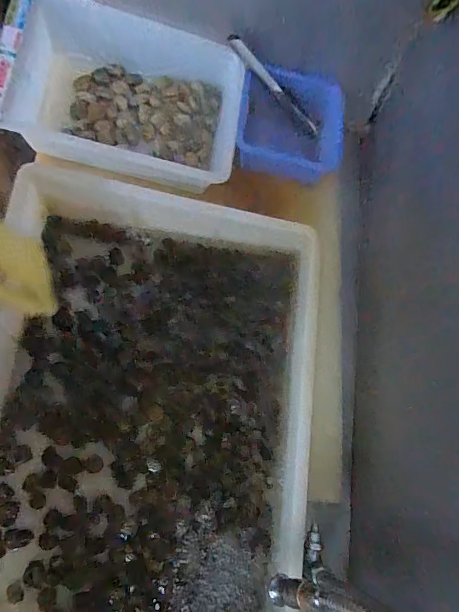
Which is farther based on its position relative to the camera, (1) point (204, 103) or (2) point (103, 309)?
(1) point (204, 103)

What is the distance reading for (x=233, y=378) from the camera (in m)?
0.529

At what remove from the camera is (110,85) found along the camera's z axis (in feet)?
2.371

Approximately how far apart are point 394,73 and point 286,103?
17.5 cm

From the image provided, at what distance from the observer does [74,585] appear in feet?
1.284

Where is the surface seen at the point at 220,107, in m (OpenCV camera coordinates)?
(-0.021, -0.307, 0.741)

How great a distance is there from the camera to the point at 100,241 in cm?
59.5

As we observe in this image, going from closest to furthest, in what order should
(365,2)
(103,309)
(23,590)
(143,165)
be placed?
(23,590) → (103,309) → (143,165) → (365,2)

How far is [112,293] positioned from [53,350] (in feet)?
0.390

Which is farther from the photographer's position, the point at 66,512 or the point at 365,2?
the point at 365,2

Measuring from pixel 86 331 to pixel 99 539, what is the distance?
27.9 cm

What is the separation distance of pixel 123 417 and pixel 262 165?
464 mm

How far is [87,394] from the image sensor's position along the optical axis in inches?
19.63

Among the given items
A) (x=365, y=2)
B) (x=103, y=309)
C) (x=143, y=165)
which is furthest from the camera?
(x=365, y=2)

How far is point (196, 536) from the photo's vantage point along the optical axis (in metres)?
0.429

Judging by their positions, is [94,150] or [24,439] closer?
[24,439]

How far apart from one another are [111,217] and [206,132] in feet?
0.788

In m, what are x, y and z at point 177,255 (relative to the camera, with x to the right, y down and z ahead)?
(-0.082, -0.062, 0.608)

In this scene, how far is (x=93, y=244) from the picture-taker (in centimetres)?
59.1

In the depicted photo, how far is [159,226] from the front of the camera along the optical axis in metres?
0.605

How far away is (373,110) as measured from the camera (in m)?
0.795

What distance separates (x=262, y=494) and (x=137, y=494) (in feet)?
0.539

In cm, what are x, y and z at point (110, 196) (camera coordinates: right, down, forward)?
(-16.6, -13.4, 56.9)
